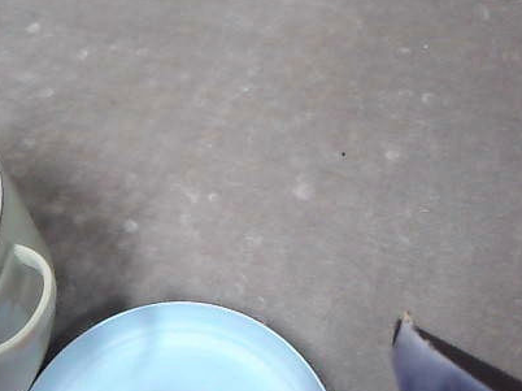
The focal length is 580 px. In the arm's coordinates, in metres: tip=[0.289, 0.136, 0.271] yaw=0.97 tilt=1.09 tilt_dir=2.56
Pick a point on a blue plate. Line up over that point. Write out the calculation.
Blue plate: pixel (159, 366)
Going straight down, the gripper lands: below the image
Gap right in the image ≈ -0.028 m
Gap up in the image ≈ 0.119 m
Image right, in the arm's axes = (cos(yaw), sin(yaw)) = (cos(0.97), sin(0.97)) = (0.565, 0.825)
Image up, in the arm's axes = (-sin(yaw), cos(yaw)) = (-0.825, 0.565)
Move = gap right × image right + gap up × image up = -0.028 × (0.565, 0.825) + 0.119 × (-0.825, 0.565) = (-0.114, 0.044) m
Goal = tip + move = (0.289, 0.136) + (-0.114, 0.044) = (0.175, 0.180) m
Distance to move = √((-0.114)² + 0.044²) = 0.122 m
Lined up before moving (within 0.02 m)? 0.122 ≥ 0.02, so no
